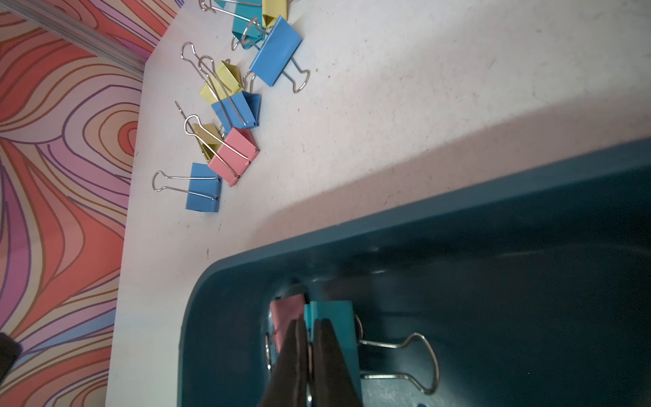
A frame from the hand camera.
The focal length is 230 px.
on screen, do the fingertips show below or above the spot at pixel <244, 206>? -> The fingertips appear below the spot at pixel <244, 206> in the photo.
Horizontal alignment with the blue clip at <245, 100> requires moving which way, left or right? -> Going by the photo, left.
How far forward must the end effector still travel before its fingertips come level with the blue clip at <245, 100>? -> 7.3 inches ahead.
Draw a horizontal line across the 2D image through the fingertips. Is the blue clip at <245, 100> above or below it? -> The blue clip at <245, 100> appears above the fingertips in the 2D image.
